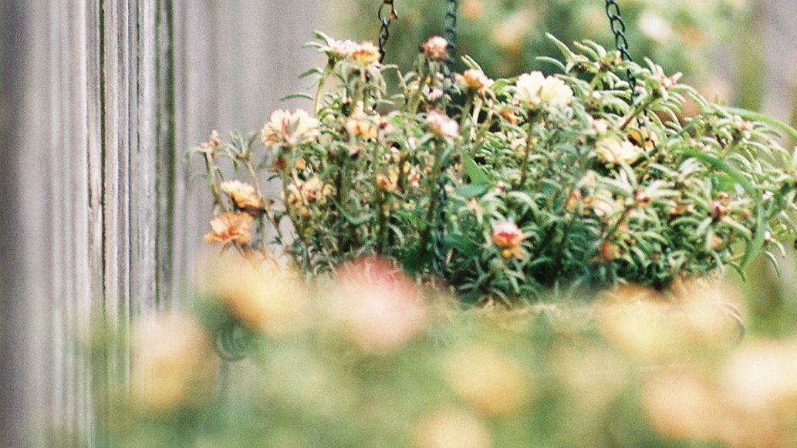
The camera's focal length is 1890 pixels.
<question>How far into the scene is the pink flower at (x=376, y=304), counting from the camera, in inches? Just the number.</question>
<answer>28.4</answer>
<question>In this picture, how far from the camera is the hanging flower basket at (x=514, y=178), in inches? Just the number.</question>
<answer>38.1</answer>
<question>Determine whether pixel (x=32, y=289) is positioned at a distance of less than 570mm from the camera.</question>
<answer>No</answer>
